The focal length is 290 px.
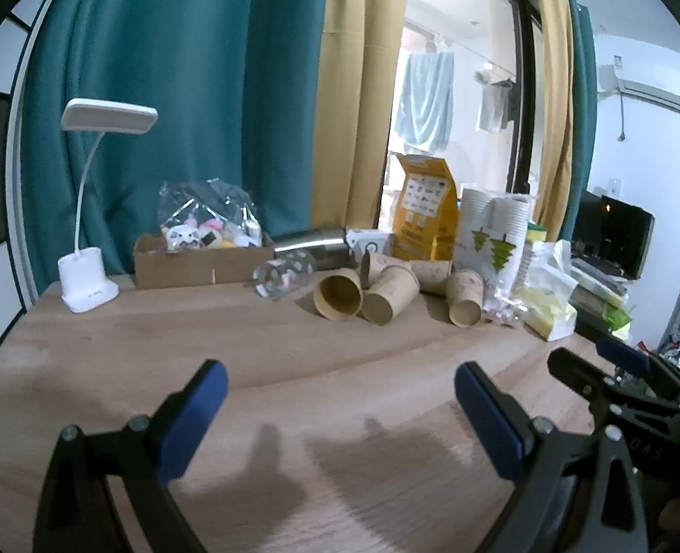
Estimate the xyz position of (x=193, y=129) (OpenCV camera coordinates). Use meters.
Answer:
(-0.273, -0.279, 0.435)

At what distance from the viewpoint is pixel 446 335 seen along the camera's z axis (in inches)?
15.94

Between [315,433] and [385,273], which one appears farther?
[385,273]

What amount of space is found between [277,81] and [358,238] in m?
0.378

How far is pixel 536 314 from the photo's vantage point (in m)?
0.418

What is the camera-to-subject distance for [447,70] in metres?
1.286

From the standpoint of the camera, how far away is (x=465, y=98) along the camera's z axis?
144.1cm

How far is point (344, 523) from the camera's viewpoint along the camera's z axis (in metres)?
0.144

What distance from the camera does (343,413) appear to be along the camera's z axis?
0.828 ft

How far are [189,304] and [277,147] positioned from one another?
32.2 centimetres

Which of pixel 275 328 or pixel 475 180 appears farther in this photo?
pixel 475 180

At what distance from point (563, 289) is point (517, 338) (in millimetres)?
128

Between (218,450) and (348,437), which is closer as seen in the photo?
(218,450)

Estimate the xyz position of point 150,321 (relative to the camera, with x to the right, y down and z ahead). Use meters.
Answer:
(-0.271, 0.062, 0.339)

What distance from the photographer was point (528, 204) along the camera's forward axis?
1.394 feet

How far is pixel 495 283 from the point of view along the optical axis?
18.46 inches

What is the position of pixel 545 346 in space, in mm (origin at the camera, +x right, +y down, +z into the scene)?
(348, 114, 379)

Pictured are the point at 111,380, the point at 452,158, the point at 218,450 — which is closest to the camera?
the point at 218,450

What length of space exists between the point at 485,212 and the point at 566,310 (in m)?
0.237

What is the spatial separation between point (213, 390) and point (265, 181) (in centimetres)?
50.0

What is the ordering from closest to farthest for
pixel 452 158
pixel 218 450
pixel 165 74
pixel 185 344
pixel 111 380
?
pixel 218 450 → pixel 111 380 → pixel 185 344 → pixel 165 74 → pixel 452 158

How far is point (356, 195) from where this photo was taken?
0.612m

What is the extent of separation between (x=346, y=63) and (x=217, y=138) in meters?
0.290
